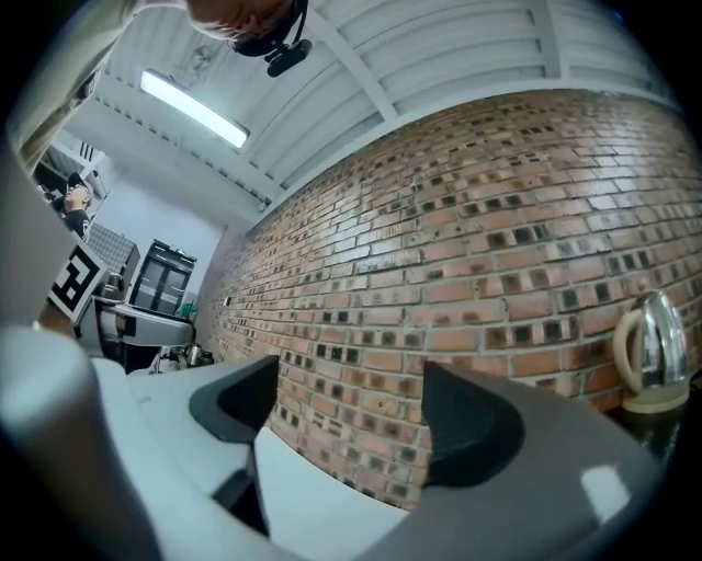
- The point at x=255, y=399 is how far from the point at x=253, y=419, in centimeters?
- 1.0 centimeters
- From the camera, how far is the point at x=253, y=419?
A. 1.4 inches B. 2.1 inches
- B
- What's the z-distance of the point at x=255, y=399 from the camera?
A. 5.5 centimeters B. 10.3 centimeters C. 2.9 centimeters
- A
